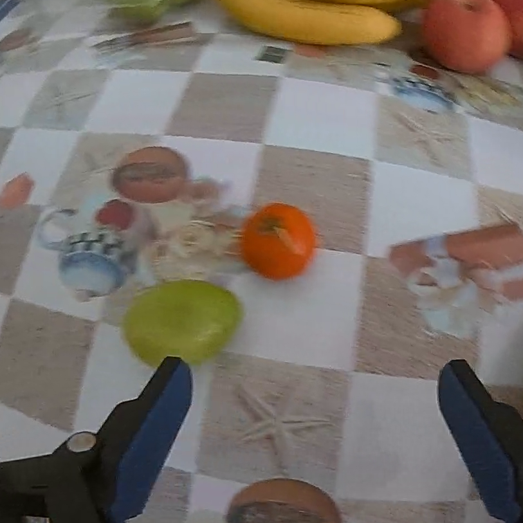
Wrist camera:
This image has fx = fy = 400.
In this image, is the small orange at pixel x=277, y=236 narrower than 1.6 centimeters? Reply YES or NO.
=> NO
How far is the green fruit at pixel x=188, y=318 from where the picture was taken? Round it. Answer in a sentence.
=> In camera coordinates, the green fruit at pixel x=188, y=318 has a depth of 16 centimeters.
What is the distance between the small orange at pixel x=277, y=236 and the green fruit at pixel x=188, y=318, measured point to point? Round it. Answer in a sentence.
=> The distance of the small orange at pixel x=277, y=236 from the green fruit at pixel x=188, y=318 is about 5 centimeters.
